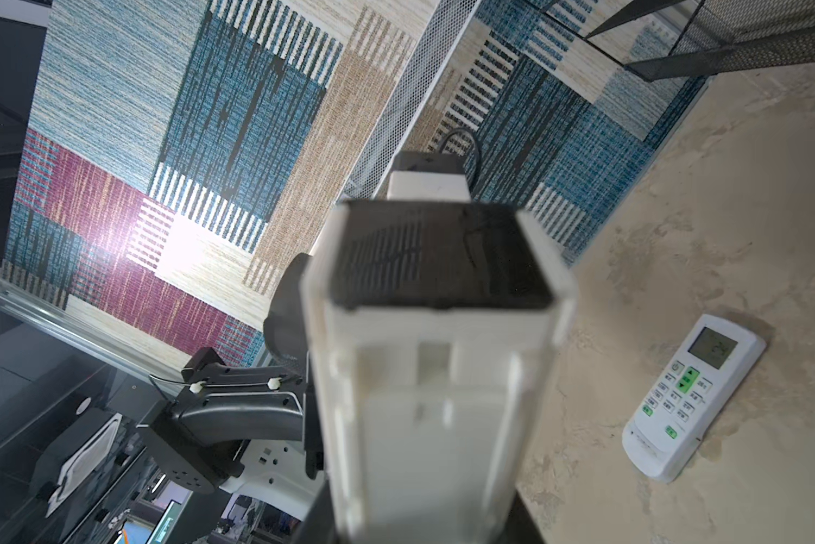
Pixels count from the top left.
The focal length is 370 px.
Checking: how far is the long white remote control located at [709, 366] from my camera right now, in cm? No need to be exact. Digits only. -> 32
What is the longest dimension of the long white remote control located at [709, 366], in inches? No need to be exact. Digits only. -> 6
